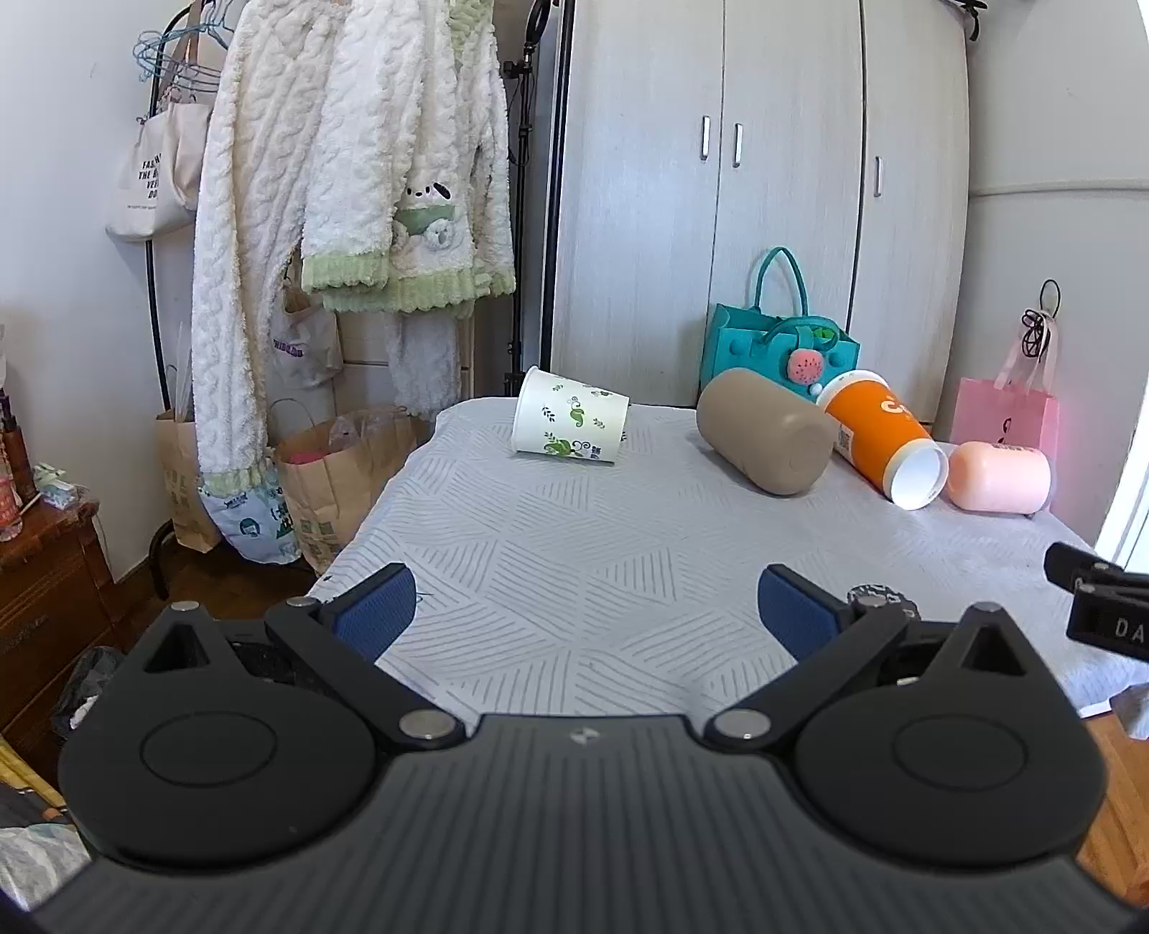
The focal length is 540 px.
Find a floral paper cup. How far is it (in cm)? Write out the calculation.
Position in the image: (560, 417)
Opposite edges: (517, 407), (623, 428)
Span in pixels = √((623 - 517)² + (428 - 407)²) = 108 px
Real span ≈ 7.9 cm
Depth = focal length · real span / span in pixels = 540 · 7.9 / 108 = 39.5 cm
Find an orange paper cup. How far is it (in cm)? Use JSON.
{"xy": [883, 439], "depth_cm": 37.9}
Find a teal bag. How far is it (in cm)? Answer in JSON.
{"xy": [747, 338], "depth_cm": 91.1}
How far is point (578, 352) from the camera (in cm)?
110.9
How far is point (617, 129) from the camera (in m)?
0.941
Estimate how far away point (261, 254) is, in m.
0.731
